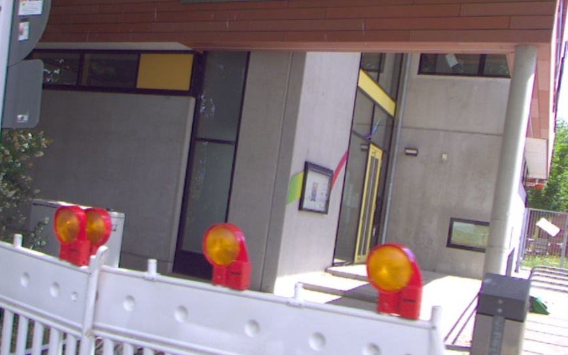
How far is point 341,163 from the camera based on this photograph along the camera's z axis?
12.3m

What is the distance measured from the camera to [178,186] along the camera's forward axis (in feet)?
35.0

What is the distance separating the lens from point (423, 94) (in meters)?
16.1

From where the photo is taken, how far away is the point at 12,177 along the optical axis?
5808 mm

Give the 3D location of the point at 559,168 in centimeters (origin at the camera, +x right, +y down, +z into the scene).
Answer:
(1436, -41, 3547)

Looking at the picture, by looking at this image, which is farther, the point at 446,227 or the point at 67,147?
the point at 446,227

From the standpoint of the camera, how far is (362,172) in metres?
16.5

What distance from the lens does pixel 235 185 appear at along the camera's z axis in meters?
10.4

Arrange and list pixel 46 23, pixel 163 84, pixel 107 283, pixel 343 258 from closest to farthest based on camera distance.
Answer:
pixel 46 23 → pixel 107 283 → pixel 163 84 → pixel 343 258

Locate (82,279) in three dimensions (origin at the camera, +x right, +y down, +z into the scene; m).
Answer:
(-1.09, 0.52, 3.40)

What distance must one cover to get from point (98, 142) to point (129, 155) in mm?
791

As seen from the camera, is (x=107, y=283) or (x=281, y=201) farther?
(x=281, y=201)

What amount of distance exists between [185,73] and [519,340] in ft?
24.5

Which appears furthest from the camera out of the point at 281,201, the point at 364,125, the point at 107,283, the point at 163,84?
the point at 364,125

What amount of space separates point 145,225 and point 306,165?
2889mm

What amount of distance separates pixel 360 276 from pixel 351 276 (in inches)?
6.4

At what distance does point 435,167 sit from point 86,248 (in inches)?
523

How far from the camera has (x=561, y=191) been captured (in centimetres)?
3468

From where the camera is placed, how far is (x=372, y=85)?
45.4 ft

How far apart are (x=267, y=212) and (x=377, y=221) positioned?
651 cm

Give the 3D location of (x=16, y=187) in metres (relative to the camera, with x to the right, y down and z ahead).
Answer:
(-2.47, 0.08, 5.83)

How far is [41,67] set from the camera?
3153 mm

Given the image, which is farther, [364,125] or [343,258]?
[364,125]
